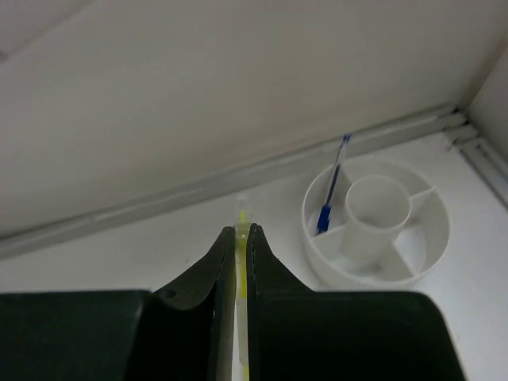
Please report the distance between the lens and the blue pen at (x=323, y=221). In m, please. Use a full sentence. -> From the viewpoint of this photo, the blue pen at (x=323, y=221) is 0.372 m away.
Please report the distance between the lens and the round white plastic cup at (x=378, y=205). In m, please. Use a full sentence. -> From the viewpoint of this photo, the round white plastic cup at (x=378, y=205) is 0.346 m away.
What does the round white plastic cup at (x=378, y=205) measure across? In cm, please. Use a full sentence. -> From the image, the width of the round white plastic cup at (x=378, y=205) is estimated at 5.8 cm.
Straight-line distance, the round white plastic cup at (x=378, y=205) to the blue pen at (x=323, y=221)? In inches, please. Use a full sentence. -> The round white plastic cup at (x=378, y=205) and the blue pen at (x=323, y=221) sit about 2.5 in from each other.
